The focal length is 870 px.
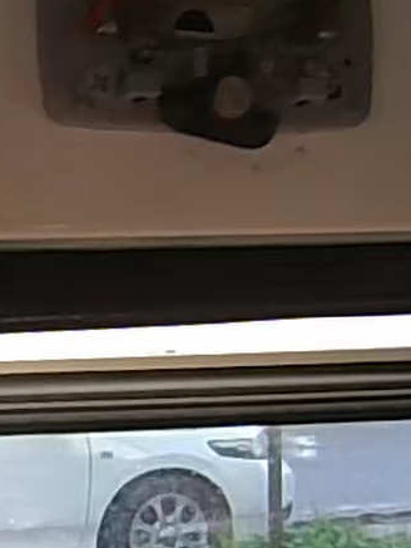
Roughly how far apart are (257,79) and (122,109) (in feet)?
0.097

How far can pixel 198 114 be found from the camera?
0.183 metres

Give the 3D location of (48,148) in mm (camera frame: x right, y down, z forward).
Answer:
(-36, -29, 198)

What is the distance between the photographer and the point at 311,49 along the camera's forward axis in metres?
0.196

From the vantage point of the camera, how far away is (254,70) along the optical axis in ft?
0.604

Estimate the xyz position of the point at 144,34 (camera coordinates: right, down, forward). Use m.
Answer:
(-0.013, -0.051, 0.179)

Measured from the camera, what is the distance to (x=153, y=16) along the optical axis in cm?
17.9

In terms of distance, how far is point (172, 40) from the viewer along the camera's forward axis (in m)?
0.180

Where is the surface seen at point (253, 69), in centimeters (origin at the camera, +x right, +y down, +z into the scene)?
(1.0, -4.4, 18.4)

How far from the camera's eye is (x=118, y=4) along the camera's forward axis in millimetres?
177

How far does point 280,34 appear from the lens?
7.65 inches

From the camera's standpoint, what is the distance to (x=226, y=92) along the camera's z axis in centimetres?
18.2

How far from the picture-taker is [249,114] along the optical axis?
0.186 m
